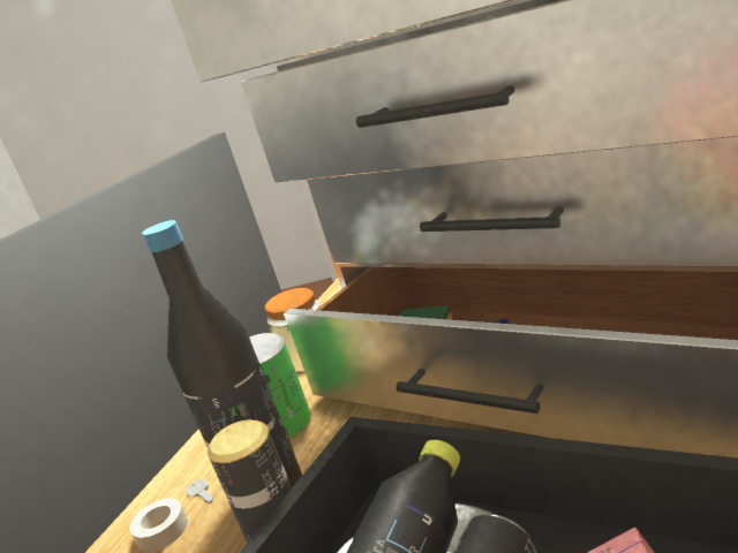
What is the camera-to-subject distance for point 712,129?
483mm

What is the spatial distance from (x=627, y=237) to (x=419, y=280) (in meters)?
0.37

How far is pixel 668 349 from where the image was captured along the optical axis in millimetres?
522

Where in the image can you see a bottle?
(413, 507)

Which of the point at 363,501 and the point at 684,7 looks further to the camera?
the point at 363,501

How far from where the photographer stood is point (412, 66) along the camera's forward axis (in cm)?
59.7

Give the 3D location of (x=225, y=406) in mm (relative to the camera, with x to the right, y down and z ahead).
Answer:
(-130, 117, 602)

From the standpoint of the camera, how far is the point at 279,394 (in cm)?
74.7

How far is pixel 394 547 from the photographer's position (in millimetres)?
448

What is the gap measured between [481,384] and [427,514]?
207 millimetres

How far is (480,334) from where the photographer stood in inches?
24.60

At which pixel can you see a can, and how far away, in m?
(249, 472), 0.536 m

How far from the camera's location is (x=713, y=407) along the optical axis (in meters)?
0.52

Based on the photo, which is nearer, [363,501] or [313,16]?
[313,16]

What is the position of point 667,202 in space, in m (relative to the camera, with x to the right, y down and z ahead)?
(0.256, -0.064, 0.579)

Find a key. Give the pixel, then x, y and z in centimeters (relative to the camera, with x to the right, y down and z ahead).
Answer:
[200,491], at (-18.3, 23.3, 72.0)

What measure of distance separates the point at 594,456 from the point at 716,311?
1.010 ft

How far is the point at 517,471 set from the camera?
55.2 centimetres

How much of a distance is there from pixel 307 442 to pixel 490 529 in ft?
1.08
